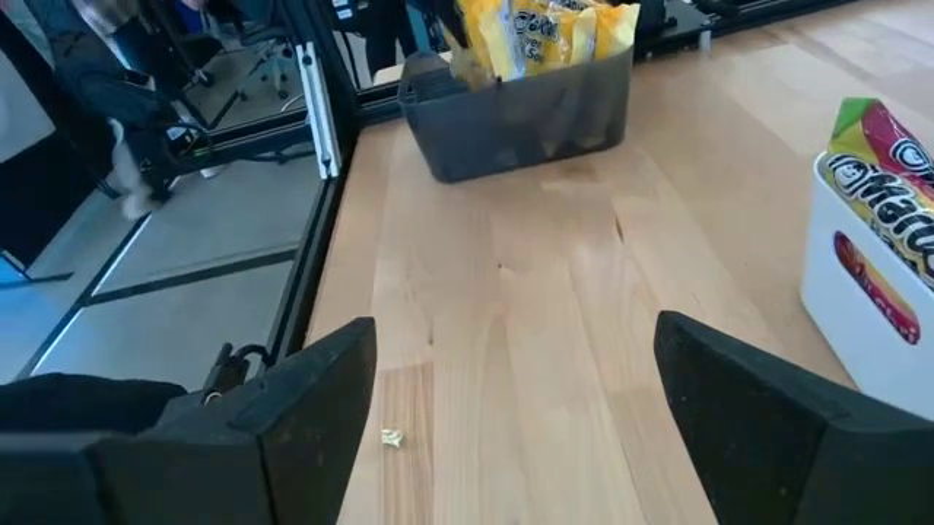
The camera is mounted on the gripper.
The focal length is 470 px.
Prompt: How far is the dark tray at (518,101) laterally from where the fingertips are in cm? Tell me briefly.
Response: Just about 3.2 cm right.

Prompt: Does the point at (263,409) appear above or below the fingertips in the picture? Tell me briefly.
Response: The point at (263,409) appears below the fingertips in the picture.

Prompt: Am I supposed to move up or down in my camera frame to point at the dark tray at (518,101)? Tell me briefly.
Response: Nudge it up.

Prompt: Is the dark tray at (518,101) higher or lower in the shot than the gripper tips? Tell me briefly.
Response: In the shot, the dark tray at (518,101) appears higher than the gripper tips.

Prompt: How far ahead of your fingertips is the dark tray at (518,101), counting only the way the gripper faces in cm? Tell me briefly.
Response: Roughly 31.4 cm ahead of the tips.

